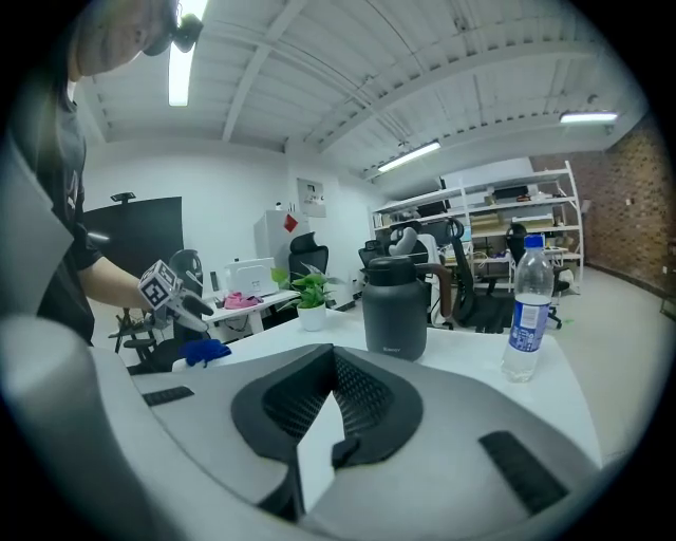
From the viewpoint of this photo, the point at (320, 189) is 7.9 feet away.
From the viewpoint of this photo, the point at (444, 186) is 10.4 feet away.
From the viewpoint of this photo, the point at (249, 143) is 5.7 feet away.
